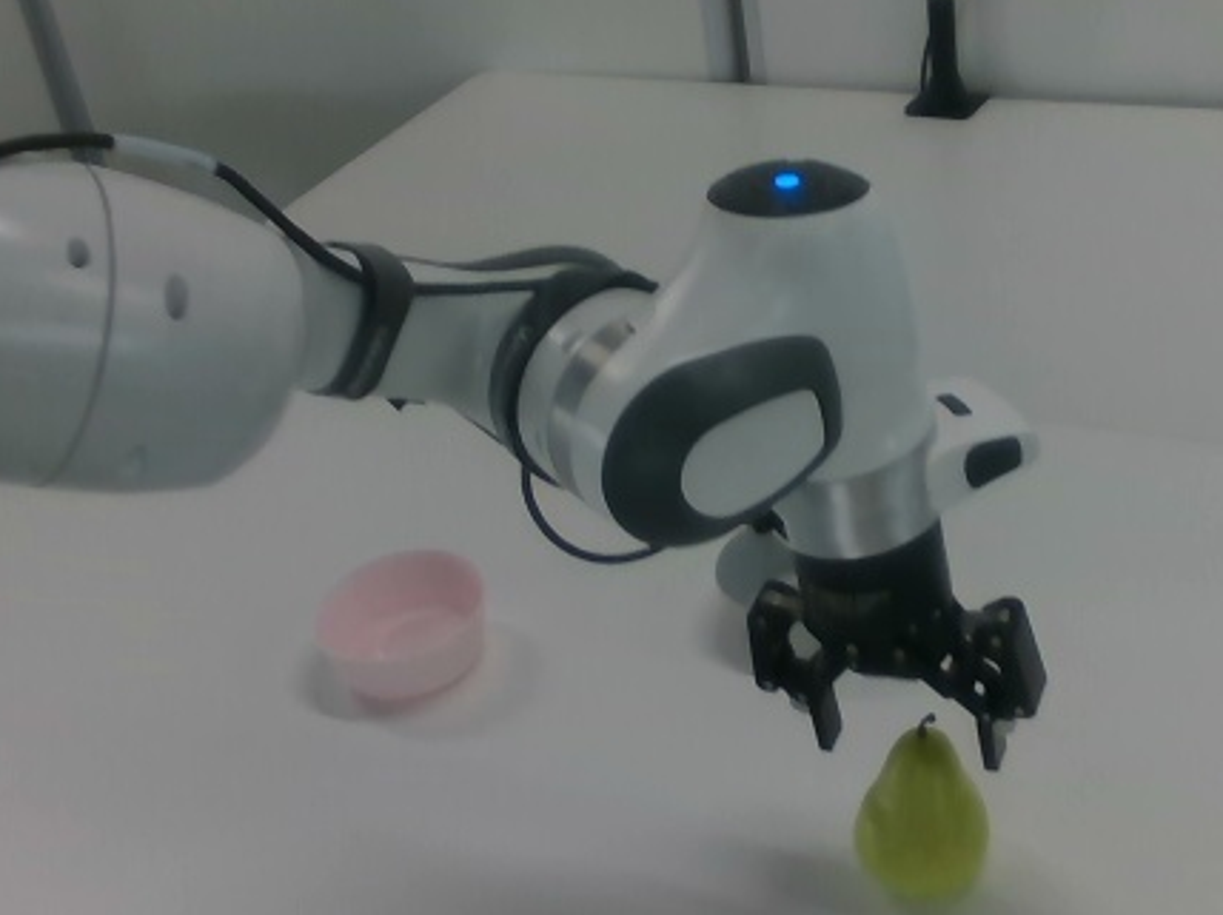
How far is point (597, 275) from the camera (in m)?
0.77
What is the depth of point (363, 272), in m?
0.72
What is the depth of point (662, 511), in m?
0.70
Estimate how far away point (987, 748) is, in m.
0.89
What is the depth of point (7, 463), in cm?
55.4
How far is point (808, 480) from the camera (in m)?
0.78
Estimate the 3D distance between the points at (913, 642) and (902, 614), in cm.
3.9
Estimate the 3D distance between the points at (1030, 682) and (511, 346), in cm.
31.8
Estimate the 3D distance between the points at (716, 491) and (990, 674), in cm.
24.4
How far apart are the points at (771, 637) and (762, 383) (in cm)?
23.2
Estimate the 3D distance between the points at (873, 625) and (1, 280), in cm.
44.5
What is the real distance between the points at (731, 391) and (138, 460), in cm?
23.6
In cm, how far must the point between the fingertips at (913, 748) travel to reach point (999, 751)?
5.3
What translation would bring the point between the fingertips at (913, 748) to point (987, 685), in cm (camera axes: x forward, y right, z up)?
-4.0, 3.3, 3.9
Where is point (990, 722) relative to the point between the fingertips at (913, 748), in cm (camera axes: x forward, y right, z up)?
-5.3, 3.2, 2.2
